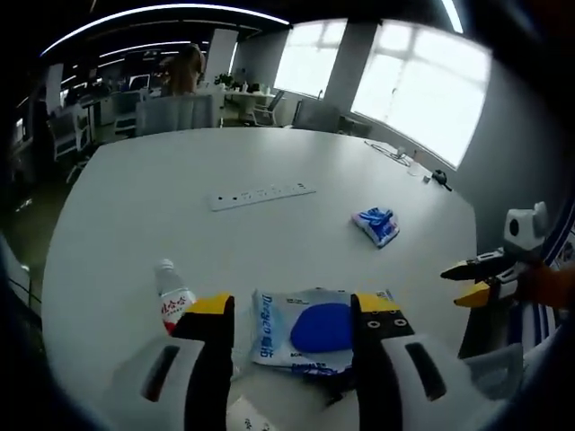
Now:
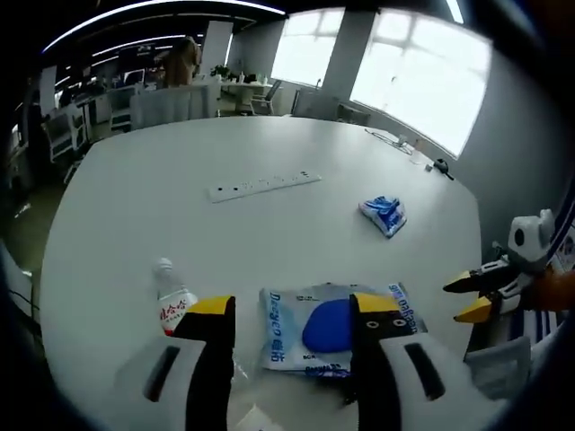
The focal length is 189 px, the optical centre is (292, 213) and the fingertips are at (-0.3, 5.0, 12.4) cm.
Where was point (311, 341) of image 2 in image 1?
[298, 341]
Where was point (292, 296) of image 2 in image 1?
[283, 299]
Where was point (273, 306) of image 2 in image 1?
[265, 306]
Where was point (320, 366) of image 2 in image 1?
[306, 364]
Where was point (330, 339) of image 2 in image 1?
[317, 340]
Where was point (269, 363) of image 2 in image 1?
[259, 358]
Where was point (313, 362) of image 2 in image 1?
[299, 359]
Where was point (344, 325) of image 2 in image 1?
[335, 326]
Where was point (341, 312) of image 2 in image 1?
[330, 314]
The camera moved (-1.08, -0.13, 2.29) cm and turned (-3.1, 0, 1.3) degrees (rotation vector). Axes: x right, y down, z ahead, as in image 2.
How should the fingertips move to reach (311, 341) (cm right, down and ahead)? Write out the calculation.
Match in image 1: (298, 341)
Lens distortion: noticeable, but triangulation still works here
With the camera's turn undone = (298, 341) rotated by (3.1, 0, -1.3) degrees = (300, 326)
Disparity in y = 326 - 341 = -15 px
Pixels from centre = 326 - 213 = 113 px
Depth = (focal length × move down - pixels from centre × move ahead) / disparity = (189 × (-0.13) - 113 × 2.29) / (-15) = (-24.57 - 258.77) / (-15) = -283.34 / (-15) = 18.9 cm
Right of the camera ≈ 2.2 cm
Down from the camera ≈ 15.5 cm
From the fingertips = (right, down, depth) - fingertips = (2.2, 15.5, 18.9) - (-0.3, 5.0, 12.4) = (2.5, 10.5, 6.5) cm
Would closing now pinch that exact spot? no
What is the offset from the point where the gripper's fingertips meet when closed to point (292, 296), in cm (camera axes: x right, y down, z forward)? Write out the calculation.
Match in image 1: (283, 299)
Lens distortion: small
With the camera's turn undone = (283, 299) rotated by (3.1, 0, -1.3) degrees = (285, 287)
Disparity in y = 287 - 296 = -9 px, too small to triangulate
Depth by eye ≈ 22.9 cm
Right of the camera ≈ 0.0 cm
Down from the camera ≈ 10.8 cm
From the fingertips = (right, down, depth) - fingertips = (0.0, 10.8, 22.9) - (-0.3, 5.0, 12.4) = (0.3, 5.8, 10.5) cm
Would closing now pinch that exact spot? no
